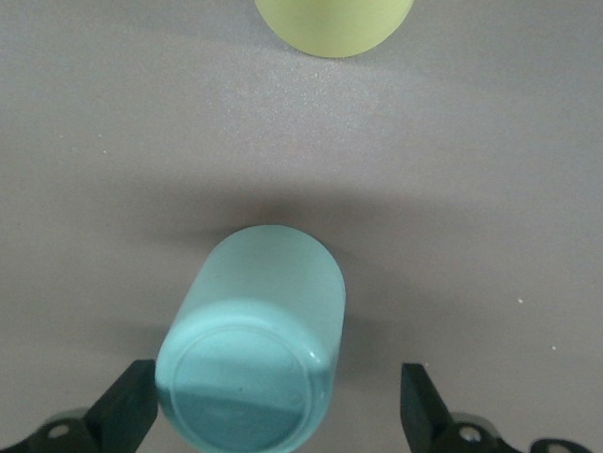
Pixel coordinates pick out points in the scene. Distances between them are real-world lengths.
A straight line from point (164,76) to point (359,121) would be 9.3 cm long.
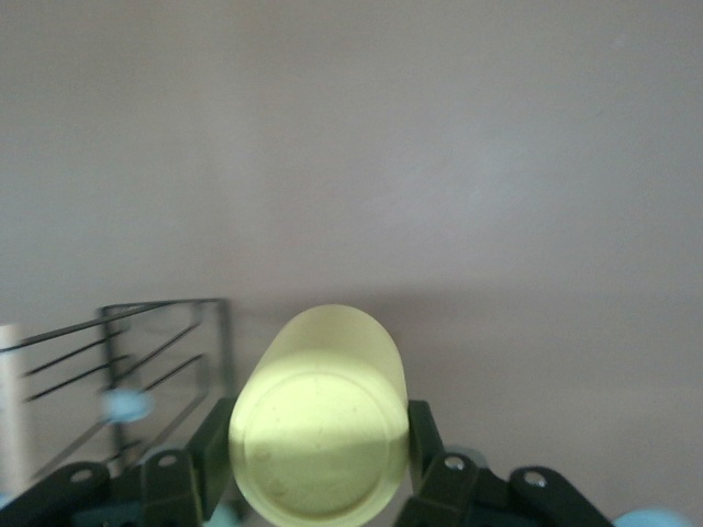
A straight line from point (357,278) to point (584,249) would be 20.1 cm long.
